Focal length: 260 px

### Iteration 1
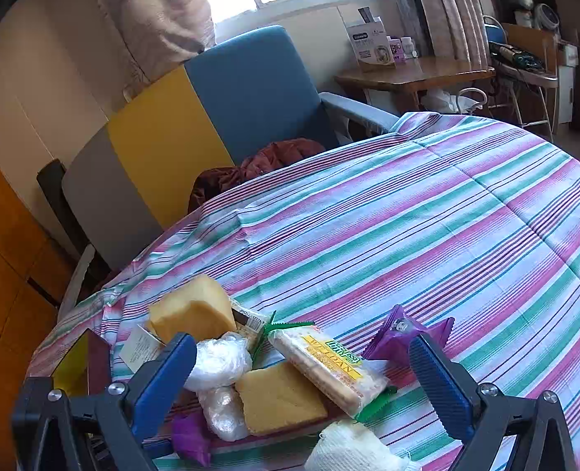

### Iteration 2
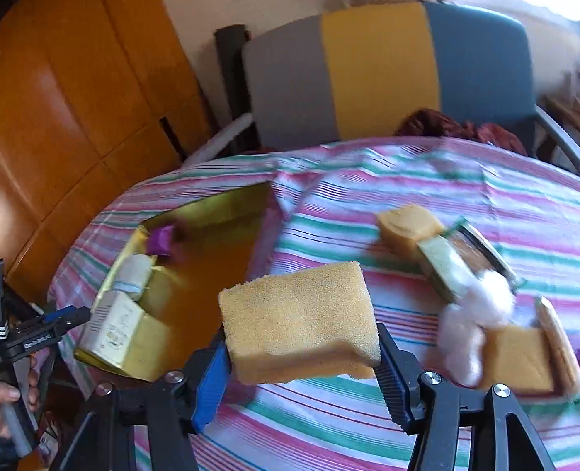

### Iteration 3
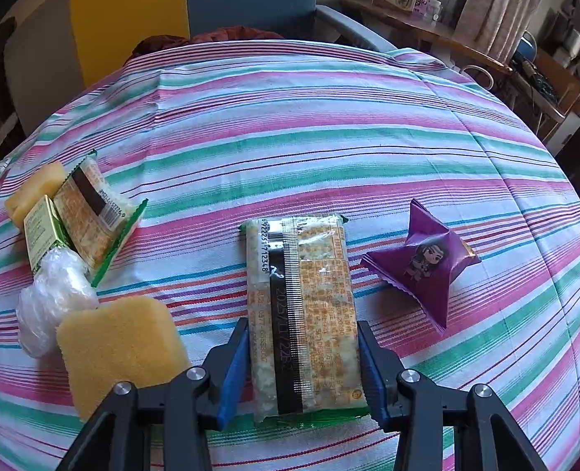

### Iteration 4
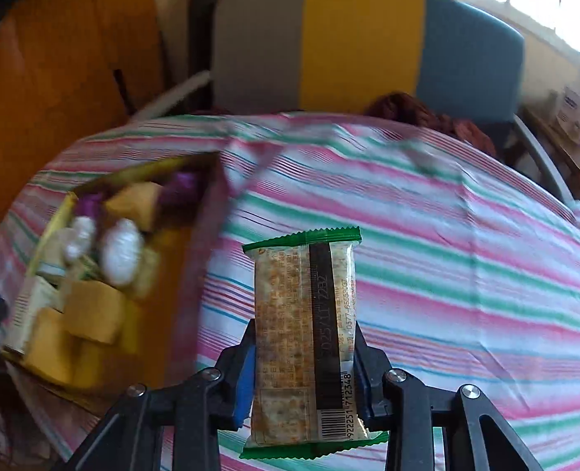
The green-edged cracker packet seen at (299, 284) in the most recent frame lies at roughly 11 cm from the camera.
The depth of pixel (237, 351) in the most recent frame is 9 cm.
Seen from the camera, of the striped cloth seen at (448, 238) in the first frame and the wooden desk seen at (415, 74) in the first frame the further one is the wooden desk.
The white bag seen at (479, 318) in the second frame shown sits 14 cm from the camera.
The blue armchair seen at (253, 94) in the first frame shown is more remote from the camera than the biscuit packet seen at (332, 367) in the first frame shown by 61 cm.
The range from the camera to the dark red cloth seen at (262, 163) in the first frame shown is 57 cm.
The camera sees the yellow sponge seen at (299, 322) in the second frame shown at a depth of 10 cm.
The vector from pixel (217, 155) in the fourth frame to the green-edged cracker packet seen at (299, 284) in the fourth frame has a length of 22 cm.
